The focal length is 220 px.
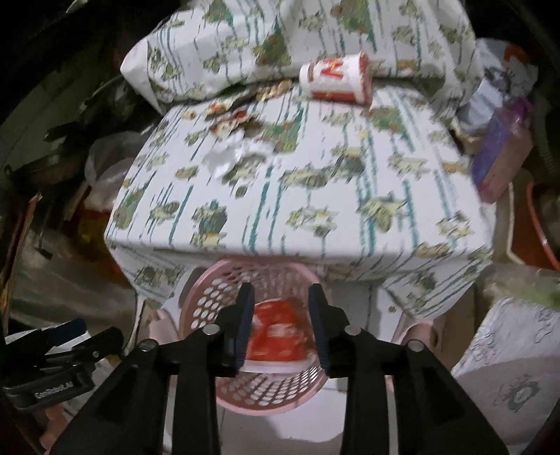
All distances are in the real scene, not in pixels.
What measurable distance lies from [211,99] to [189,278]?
1.409ft

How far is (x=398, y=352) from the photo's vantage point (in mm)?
66

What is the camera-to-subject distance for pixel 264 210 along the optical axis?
8.58 inches

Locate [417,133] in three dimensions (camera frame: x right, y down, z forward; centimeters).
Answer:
(19.1, -13.8, 22.8)

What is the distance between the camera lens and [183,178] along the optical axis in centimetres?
27.6

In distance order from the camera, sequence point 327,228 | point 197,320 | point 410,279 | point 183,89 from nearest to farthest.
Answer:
point 327,228 → point 410,279 → point 197,320 → point 183,89

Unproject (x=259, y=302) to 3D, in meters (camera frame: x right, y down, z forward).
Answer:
(-0.036, 0.129, 0.390)

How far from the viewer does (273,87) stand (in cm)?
34.9

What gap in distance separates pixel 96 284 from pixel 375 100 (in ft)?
2.502

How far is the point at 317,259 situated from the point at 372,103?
271mm

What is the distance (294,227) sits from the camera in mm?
201

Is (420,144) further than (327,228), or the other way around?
(420,144)

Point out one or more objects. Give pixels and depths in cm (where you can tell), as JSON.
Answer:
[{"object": "purple box", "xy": [500, 158]}, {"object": "basket", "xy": [210, 301], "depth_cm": 34.6}]

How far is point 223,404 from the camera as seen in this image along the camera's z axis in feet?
0.744

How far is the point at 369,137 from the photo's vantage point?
23.9 centimetres

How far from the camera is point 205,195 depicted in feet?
0.815

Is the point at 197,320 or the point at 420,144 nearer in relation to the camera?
the point at 420,144

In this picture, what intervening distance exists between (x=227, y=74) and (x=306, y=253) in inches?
14.68
